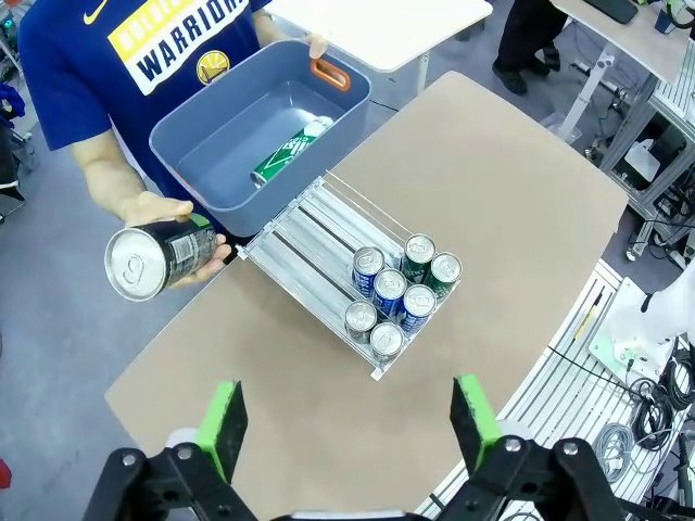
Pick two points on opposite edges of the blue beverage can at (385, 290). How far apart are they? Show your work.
True size ≈ 4.7 cm
Edge pixels: (373, 286), (402, 296)
Size in pixels = sqrt((402 - 373)^2 + (296 - 286)^2) = 31 px
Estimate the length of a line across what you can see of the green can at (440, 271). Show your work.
True size ≈ 5.1 cm
Edge pixels: (432, 263), (454, 285)
Size in pixels = sqrt((454 - 432)^2 + (285 - 263)^2) = 31 px
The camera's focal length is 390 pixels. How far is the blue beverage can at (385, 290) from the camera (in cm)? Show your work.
Depth = focal length * true size / size in pixels = 390 * 4.7 / 31 = 59.1 cm
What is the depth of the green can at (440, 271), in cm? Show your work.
Depth = focal length * true size / size in pixels = 390 * 5.1 / 31 = 64.2 cm
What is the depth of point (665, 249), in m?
1.674
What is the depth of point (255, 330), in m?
0.735
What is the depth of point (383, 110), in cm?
203.1
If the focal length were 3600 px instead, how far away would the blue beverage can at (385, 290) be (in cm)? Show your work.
Depth = focal length * true size / size in pixels = 3600 * 4.7 / 31 = 545.8 cm
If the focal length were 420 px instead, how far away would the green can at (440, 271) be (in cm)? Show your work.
Depth = focal length * true size / size in pixels = 420 * 5.1 / 31 = 69.1 cm
